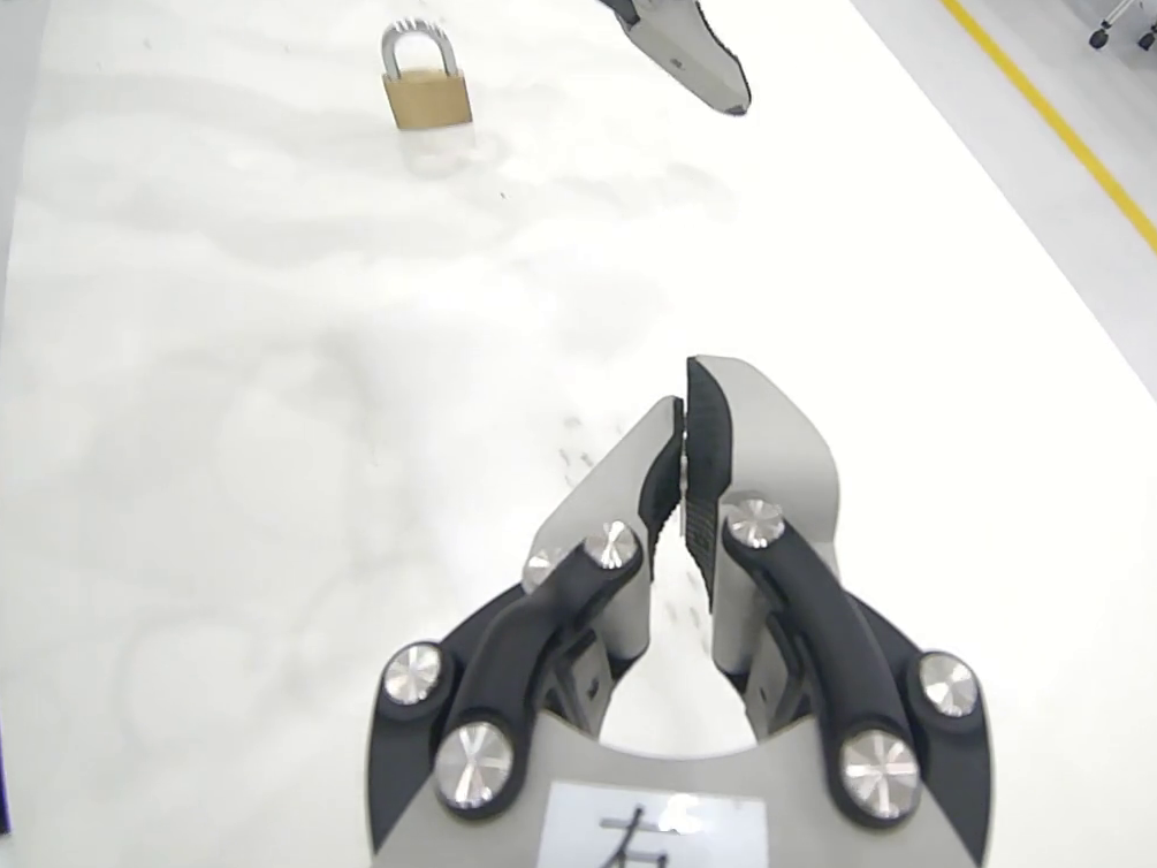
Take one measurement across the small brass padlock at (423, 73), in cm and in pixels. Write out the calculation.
Real size: about 4.4 cm
Opposite edges: (383, 82), (458, 67)
Size in the image = sqrt((458 - 383)^2 + (82 - 67)^2) = 76 px
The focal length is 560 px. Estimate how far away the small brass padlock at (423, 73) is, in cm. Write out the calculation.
Depth = focal length * real size / size in the image = 560 * 4.4 / 76 = 32.4 cm
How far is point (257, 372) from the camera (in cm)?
25.7
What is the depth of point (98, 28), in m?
0.358
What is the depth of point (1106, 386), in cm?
31.8
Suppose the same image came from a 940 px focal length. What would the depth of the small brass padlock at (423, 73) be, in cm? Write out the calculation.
Depth = focal length * real size / size in the image = 940 * 4.4 / 76 = 54.4 cm
